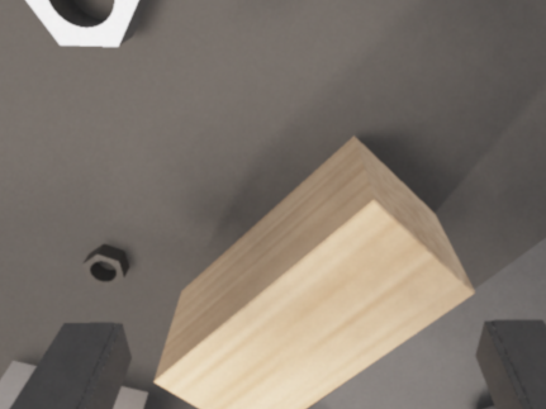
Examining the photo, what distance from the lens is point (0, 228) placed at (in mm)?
128

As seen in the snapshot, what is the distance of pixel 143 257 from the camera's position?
13.1 centimetres

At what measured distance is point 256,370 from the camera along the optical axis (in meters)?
0.107

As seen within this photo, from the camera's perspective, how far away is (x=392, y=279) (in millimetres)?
93

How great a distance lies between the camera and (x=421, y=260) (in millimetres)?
90

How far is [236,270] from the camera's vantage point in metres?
0.114

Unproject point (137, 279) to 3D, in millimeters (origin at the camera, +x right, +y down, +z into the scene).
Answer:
(-37, 21, 135)

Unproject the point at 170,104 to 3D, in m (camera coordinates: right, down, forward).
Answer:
(-0.023, -0.023, 0.109)

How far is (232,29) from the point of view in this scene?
100mm

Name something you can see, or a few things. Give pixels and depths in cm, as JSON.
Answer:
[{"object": "block", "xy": [311, 296], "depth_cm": 9.6}, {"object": "nut", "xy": [103, 272], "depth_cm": 13.2}]

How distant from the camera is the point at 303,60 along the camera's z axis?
0.336 feet
